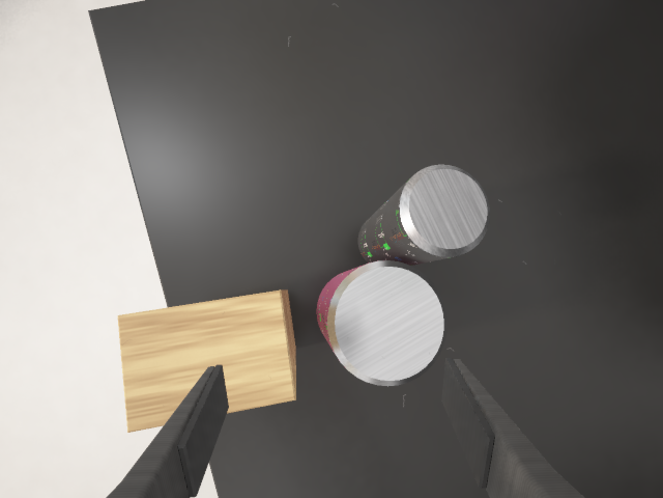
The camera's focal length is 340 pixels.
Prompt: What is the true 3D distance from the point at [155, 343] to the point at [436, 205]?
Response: approximately 6.2 in

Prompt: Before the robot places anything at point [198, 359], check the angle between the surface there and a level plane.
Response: approximately 0°

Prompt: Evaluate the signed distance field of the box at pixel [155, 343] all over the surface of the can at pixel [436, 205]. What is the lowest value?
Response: approximately 2.9 in

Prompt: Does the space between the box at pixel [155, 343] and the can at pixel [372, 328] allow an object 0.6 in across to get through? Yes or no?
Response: yes

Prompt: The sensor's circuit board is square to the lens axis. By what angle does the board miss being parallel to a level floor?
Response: approximately 9°

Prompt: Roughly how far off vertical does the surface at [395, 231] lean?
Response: approximately 0°

